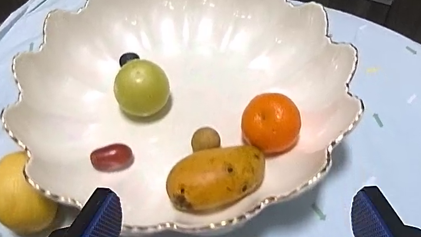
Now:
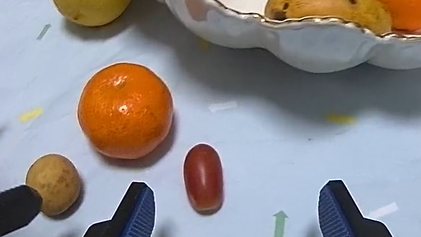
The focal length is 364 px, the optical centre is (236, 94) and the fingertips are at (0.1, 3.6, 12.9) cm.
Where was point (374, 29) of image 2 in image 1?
[252, 182]
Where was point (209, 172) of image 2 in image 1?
out of view
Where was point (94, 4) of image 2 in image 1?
[36, 221]
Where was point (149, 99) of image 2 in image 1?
out of view
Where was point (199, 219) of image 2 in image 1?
out of view
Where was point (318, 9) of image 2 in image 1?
[207, 188]
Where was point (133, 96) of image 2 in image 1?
out of view
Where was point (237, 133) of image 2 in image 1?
out of view
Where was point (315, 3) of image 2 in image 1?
[203, 182]
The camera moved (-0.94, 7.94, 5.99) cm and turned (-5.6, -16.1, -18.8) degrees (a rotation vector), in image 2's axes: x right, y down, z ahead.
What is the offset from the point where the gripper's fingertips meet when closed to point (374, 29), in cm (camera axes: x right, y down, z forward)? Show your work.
In image 1: (252, 182)
Lens distortion: large, but it mostly cancels out here
Without the rotation = (252, 182) rotated by (5.6, 16.1, 18.8) degrees = (330, 166)
Parallax in y = 166 - 29 = 137 px
Pixels from centre = 166 - 94 = 72 px
Depth = (focal length × move down - pixels from centre × move ahead) / parallax = (364 × 7.94 - 72 × 5.99) / 137 = (2890.16 - 431.28) / 137 = 2458.88 / 137 = 17.9 cm
Right of the camera ≈ 7.3 cm
Down from the camera ≈ -3.4 cm
From the fingertips = (right, down, depth) - fingertips = (7.3, -3.4, 17.9) - (0.1, 3.6, 12.9) = (7.2, -7.0, 5.0) cm
Between the fingers? no
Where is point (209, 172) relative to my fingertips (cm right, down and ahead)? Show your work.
In image 1: out of view, so can't triangulate
Depth ≈ 15.3 cm
Right of the camera = (x - centre x) × depth / focal length = (209 - 236) × 15.3 / 364 = -1.1 cm
Down from the camera = (y - centre y) × depth / focal length = (172 - 94) × 15.3 / 364 = 3.3 cm
From the fingertips = (right, down, depth) - fingertips = (-1.1, 3.3, 15.3) - (0.1, 3.6, 12.9) = (-1.2, -0.3, 2.4) cm
Between the fingers? no
